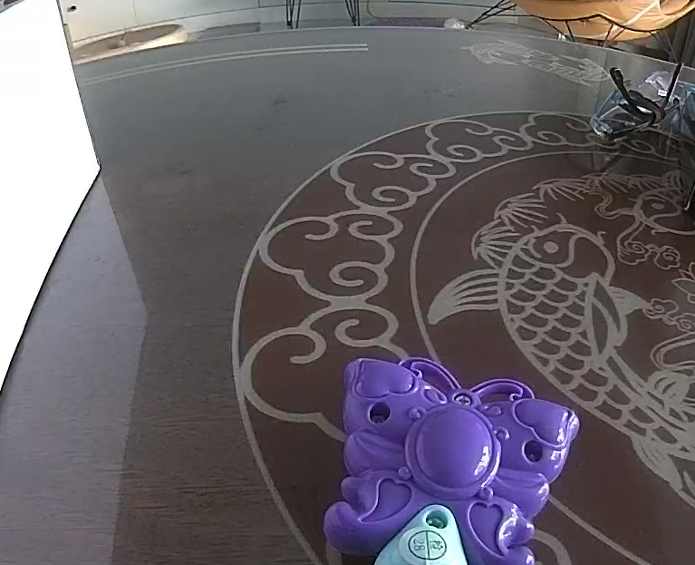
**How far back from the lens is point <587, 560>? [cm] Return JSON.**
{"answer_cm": 10.2}

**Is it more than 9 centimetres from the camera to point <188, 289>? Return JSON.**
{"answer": true}

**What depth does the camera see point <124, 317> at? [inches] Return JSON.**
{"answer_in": 6.6}

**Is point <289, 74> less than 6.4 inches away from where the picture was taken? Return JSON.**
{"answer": false}

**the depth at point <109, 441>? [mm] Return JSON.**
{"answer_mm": 132}

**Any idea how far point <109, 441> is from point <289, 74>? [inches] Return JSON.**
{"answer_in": 10.5}

